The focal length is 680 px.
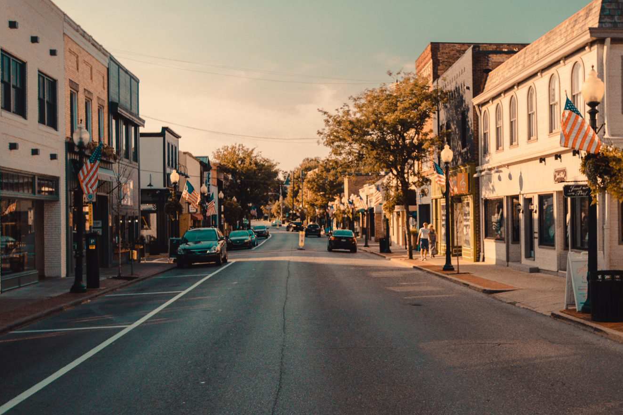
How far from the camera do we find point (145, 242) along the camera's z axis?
37.9 metres

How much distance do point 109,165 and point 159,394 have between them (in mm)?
23690

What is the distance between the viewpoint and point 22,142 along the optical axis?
2064cm

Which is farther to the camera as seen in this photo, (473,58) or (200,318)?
(473,58)

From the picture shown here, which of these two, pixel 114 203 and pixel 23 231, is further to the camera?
pixel 114 203

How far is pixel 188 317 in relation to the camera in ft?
43.3

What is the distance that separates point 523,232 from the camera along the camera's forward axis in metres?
25.0

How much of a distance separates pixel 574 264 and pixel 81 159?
1324 centimetres

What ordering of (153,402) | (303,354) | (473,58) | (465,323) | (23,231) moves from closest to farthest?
(153,402) < (303,354) < (465,323) < (23,231) < (473,58)

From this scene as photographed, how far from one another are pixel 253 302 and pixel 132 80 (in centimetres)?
2322

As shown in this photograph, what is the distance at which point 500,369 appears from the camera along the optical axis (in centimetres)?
824

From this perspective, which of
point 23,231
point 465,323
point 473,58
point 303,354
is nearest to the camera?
point 303,354

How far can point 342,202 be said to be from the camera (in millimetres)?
68378

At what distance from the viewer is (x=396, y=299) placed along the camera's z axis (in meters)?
16.0

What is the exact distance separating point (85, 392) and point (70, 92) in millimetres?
20006

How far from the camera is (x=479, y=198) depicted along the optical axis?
30.1 meters

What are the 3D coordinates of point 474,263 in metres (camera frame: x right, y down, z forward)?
(7.08, 2.44, 28.95)

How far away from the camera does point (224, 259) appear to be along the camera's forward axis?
31.6m

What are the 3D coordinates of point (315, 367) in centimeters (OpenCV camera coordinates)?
(6, 201, 846)

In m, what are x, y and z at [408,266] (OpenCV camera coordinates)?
(4.11, 2.52, 28.40)

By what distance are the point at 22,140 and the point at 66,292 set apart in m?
5.10

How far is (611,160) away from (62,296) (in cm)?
1347

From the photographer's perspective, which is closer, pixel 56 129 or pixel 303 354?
pixel 303 354
